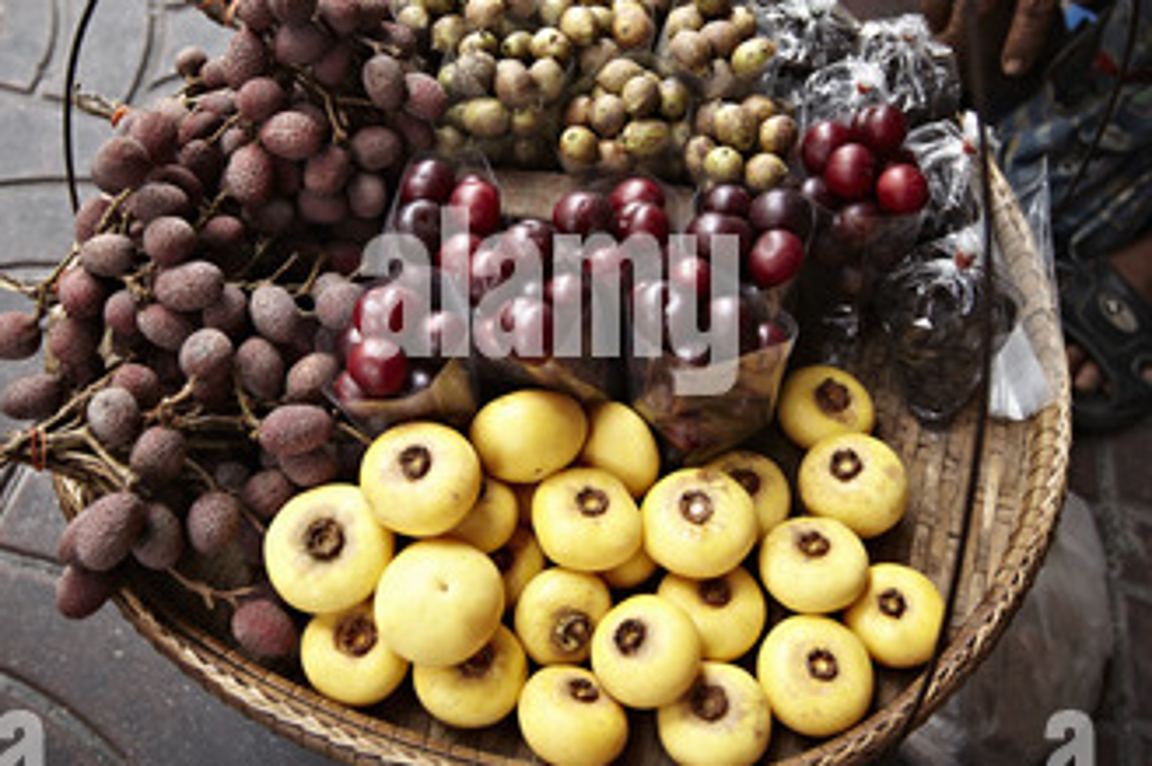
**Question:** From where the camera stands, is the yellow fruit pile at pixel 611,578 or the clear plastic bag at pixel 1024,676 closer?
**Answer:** The yellow fruit pile.

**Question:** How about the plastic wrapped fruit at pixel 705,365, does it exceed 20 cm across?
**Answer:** No.

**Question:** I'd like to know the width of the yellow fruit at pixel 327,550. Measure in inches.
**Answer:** 2.5 in.

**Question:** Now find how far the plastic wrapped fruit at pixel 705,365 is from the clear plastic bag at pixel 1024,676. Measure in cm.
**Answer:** 34.1 cm.

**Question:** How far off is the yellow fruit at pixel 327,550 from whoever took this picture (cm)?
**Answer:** 70.1 cm.

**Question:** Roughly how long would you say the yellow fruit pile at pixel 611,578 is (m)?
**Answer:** 0.333 m.

